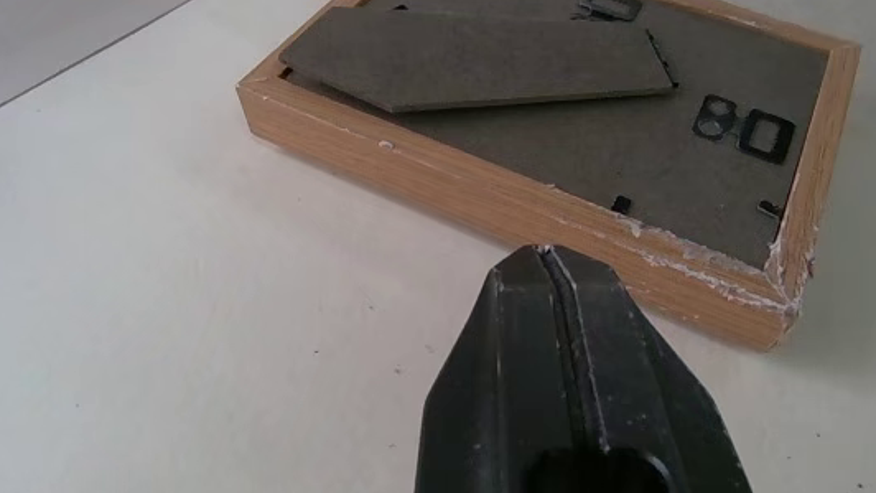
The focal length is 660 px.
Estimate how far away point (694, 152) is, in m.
0.180
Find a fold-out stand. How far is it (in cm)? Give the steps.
Location: (473, 60)
Opposite edges: (280, 57), (663, 71)
Apparent size = √((663 − 280)² + (71 − 57)²) = 383 px
Actual size ≈ 11.3 cm
Distance from the camera = focal length × actual size ÷ apparent size = 660 × 11.3 ÷ 383 = 19.5 cm
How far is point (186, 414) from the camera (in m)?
0.147
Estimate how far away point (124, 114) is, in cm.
20.5
